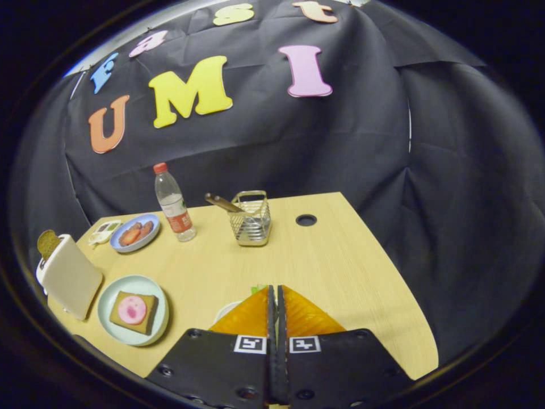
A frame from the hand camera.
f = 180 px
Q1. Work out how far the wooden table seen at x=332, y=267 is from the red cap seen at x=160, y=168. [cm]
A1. 44.1 cm

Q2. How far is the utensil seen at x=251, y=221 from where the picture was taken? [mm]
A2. 425 mm

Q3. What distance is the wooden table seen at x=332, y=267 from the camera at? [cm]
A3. 31.5 cm

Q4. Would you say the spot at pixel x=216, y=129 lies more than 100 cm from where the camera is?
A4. nope

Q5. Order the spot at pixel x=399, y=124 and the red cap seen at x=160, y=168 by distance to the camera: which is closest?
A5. the red cap seen at x=160, y=168

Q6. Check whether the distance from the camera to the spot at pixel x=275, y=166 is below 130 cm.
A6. yep

